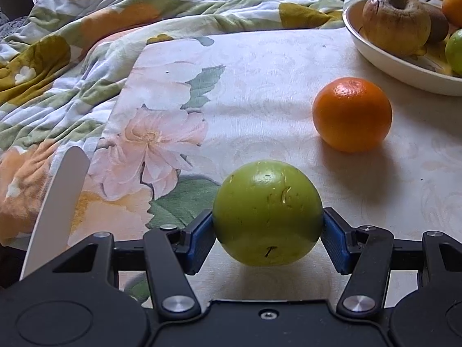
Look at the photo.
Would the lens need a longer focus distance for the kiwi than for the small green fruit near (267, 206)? yes
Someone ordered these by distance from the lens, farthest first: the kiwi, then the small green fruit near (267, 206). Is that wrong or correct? correct
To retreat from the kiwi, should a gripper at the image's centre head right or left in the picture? left
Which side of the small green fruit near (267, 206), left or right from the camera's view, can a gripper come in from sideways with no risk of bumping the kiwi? left
